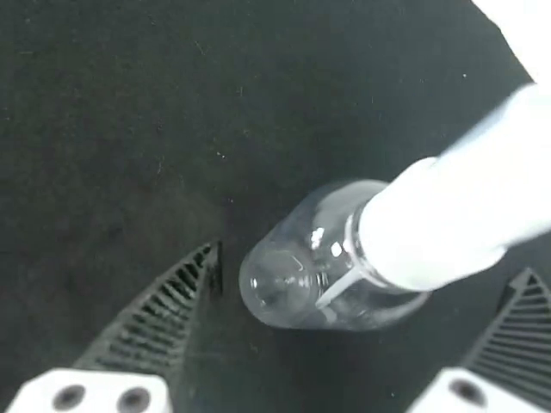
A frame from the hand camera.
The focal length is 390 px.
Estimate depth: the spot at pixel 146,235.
6.4 inches.
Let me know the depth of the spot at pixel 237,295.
6.6 inches.
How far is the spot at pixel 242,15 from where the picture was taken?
8.2 inches.
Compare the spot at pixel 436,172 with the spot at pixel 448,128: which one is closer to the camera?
The spot at pixel 436,172.
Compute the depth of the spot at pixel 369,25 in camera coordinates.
9.0 inches.
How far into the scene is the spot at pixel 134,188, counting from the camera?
6.6 inches.
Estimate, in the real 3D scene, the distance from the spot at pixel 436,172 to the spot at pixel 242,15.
6.9 inches.
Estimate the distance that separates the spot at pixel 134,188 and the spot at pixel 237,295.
2.5 inches.
